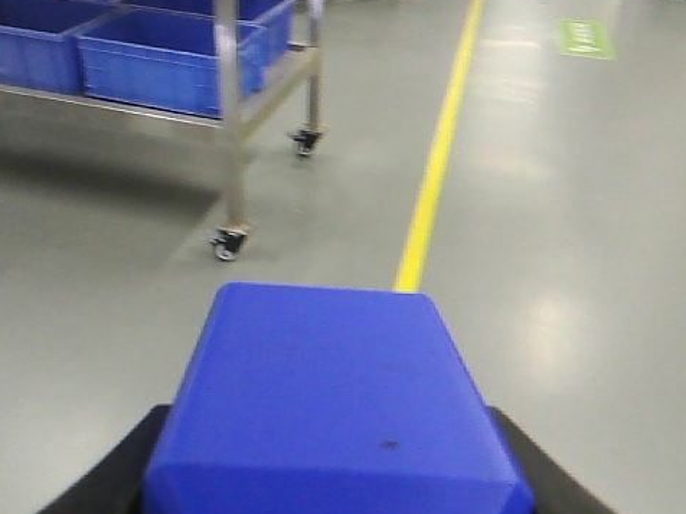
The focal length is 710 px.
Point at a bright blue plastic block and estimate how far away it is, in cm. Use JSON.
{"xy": [335, 483], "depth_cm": 8.5}
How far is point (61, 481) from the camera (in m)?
1.313
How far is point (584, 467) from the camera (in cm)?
142.1
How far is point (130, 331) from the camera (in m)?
1.691
